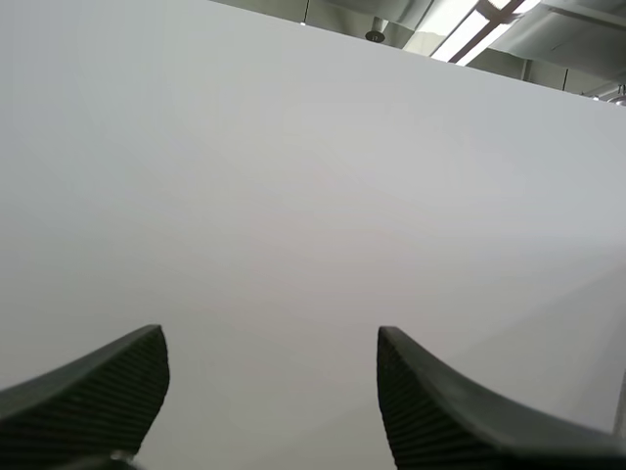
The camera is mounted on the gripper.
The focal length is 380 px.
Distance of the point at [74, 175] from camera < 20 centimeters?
no
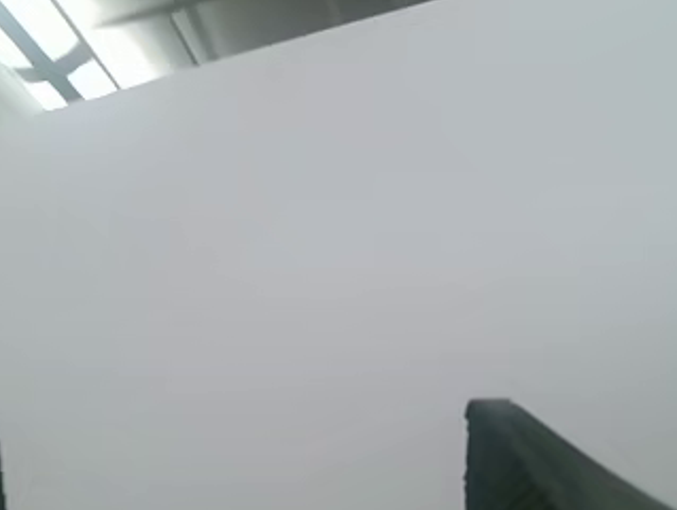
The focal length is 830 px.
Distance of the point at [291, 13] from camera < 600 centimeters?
yes
